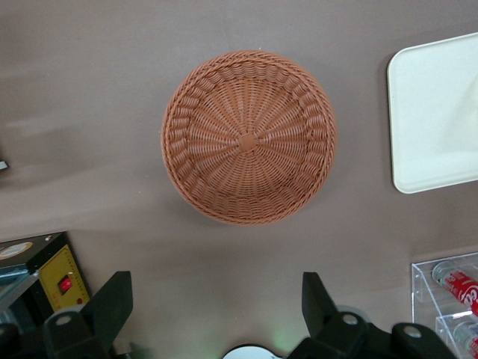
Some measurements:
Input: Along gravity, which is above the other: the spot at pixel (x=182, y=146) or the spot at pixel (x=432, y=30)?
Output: It's the spot at pixel (x=182, y=146).
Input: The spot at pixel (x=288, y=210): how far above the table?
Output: Its height is 5.2 centimetres.
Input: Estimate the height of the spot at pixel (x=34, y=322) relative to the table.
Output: It's 13.9 centimetres up.
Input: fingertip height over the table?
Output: The drop is 39.4 centimetres.
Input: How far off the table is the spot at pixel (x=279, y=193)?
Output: Its height is 1.9 centimetres.
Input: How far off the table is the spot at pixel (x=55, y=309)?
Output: It's 11.0 centimetres up.
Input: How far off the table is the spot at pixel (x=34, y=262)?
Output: It's 10.5 centimetres up.
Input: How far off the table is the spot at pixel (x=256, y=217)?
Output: Its height is 4.6 centimetres.
